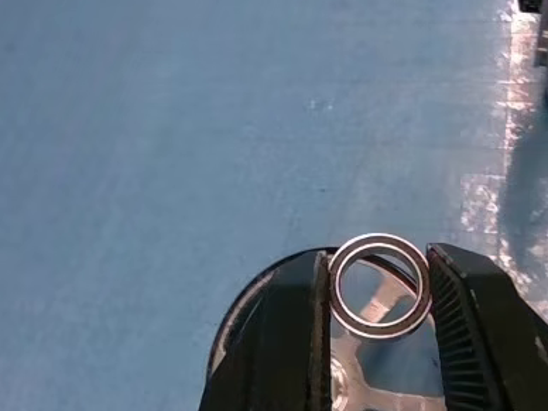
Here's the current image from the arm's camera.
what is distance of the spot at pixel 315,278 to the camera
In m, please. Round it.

about 0.09 m

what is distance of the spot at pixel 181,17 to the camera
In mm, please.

about 287 mm

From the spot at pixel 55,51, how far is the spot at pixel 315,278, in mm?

about 266 mm

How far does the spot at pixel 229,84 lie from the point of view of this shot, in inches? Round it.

about 10 in

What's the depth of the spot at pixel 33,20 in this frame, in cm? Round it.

about 32 cm

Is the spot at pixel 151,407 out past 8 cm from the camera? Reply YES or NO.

YES

